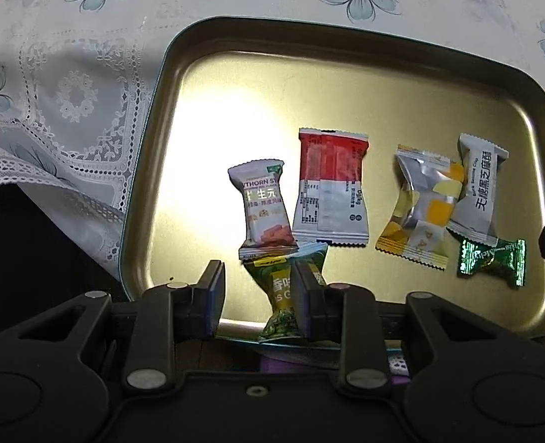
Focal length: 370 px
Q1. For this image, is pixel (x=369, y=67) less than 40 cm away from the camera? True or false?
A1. True

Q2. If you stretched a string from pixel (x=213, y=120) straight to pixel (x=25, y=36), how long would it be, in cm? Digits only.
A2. 22.6

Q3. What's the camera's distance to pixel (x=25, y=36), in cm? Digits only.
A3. 27.1

